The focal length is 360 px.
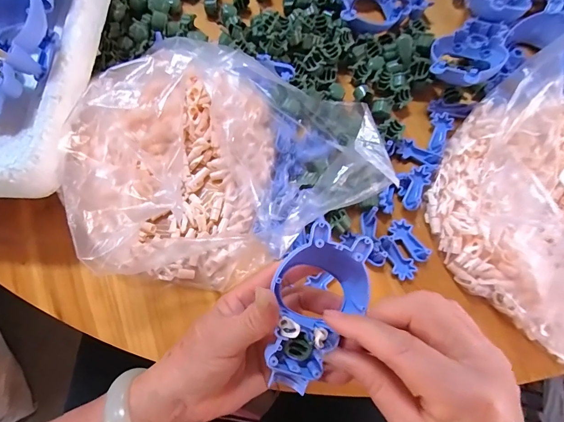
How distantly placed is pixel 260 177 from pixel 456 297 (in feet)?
0.616

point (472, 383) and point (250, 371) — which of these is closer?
point (472, 383)

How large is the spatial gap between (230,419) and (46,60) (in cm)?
37.9

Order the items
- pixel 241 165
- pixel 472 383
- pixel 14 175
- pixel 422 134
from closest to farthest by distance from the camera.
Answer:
1. pixel 472 383
2. pixel 14 175
3. pixel 241 165
4. pixel 422 134

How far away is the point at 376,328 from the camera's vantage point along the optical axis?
187mm

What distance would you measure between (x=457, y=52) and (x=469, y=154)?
11.5 centimetres

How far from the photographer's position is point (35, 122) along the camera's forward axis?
0.230 meters

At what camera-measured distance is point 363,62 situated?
371mm

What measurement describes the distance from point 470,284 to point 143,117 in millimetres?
297

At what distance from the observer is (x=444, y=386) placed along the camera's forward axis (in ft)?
0.553

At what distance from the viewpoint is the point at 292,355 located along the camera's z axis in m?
0.224

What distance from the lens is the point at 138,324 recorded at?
26.6cm

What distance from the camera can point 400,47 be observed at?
37.3cm

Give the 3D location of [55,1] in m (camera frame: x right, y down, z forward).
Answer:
(-0.176, -0.161, 0.268)

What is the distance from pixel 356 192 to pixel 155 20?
25.5cm

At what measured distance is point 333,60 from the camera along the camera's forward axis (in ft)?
1.175

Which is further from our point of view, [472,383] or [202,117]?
[202,117]

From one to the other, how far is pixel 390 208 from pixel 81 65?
0.893ft

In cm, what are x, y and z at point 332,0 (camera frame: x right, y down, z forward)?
(4.5, -20.7, 38.4)

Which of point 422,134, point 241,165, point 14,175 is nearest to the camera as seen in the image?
point 14,175

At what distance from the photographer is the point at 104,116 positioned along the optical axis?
8.99 inches

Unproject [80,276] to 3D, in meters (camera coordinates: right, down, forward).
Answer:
(-0.165, 0.054, 0.270)

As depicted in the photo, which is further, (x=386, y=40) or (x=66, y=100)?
(x=386, y=40)
